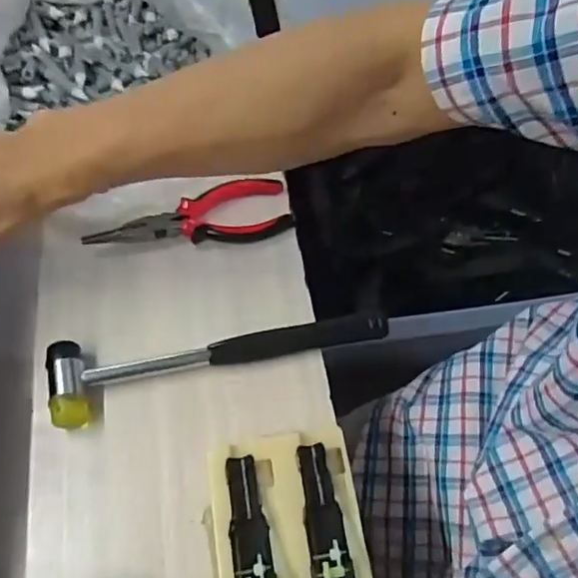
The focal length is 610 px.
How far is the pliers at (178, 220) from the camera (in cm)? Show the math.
Opposite edges: (84, 235), (285, 230)
Real span across the view ≈ 15.9 cm
Span in the image = √((285 − 84)² + (235 − 230)²) = 201 px
Distance from the camera = focal length × real span / span in the image = 610 × 15.9 / 201 = 48.3 cm
